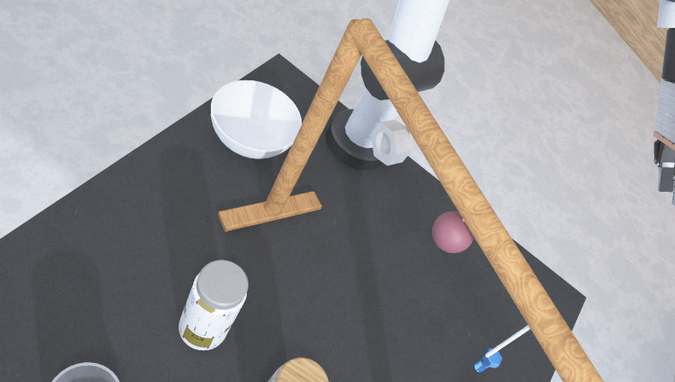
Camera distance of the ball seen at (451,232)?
Roughly 22 inches.
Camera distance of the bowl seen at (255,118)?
Roughly 40 inches.
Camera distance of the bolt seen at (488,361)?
Roughly 23 inches.
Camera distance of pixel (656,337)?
Roughly 90 inches.
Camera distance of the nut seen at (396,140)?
Roughly 24 inches.
